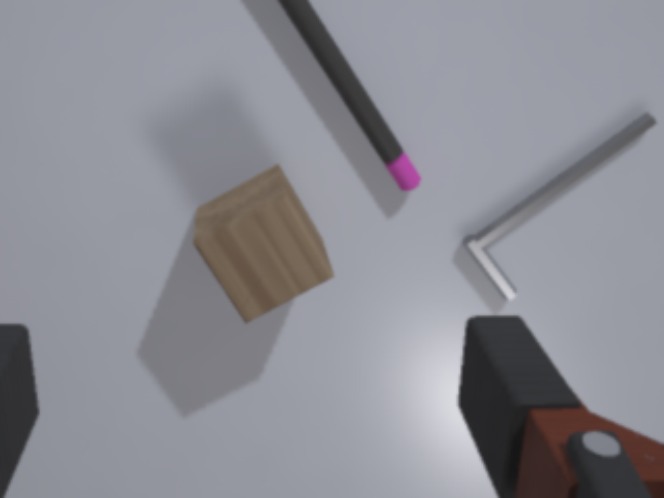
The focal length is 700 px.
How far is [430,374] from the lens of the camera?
0.264 metres

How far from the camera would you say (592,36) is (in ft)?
0.721

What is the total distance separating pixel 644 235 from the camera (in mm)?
252

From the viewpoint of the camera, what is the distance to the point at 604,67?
225mm

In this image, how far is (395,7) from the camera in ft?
0.679

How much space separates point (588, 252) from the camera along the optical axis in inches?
9.91

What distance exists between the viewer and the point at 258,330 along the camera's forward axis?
246 millimetres

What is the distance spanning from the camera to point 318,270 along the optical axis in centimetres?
20.6
